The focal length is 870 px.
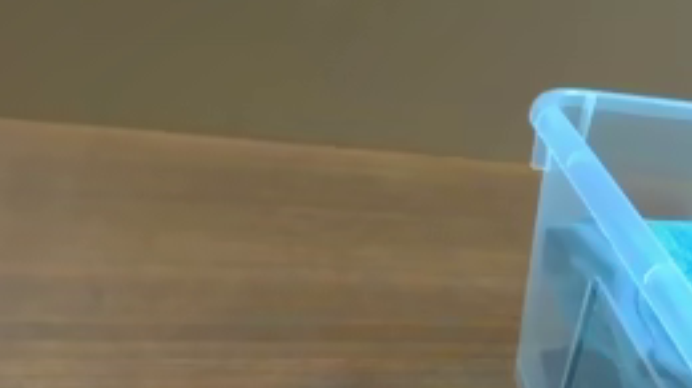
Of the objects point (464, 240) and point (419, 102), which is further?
point (419, 102)

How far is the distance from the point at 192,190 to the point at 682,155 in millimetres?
294

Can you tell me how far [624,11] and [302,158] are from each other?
248mm

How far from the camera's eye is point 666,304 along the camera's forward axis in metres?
0.22

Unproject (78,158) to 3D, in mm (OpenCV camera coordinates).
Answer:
(-168, -22, 567)

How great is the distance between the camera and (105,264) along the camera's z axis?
460mm

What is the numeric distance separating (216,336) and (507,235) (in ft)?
0.69

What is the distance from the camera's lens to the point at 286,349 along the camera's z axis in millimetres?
411

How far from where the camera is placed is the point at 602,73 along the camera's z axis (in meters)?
0.62

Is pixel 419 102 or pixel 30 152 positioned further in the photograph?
pixel 419 102

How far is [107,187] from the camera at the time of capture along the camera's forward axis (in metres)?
0.54

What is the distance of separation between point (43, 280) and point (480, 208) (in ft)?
0.89

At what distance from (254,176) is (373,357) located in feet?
0.65

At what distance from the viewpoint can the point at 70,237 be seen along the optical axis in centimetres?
48.0

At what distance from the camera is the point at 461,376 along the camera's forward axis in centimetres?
40.6

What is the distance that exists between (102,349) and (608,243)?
0.24 m

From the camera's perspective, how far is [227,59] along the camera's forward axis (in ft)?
1.96

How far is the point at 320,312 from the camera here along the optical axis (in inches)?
17.42

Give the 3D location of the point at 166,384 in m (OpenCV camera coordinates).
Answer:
(-0.077, 0.083, 0.379)

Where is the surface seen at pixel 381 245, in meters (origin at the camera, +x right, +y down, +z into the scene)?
(0.022, 0.031, 0.509)
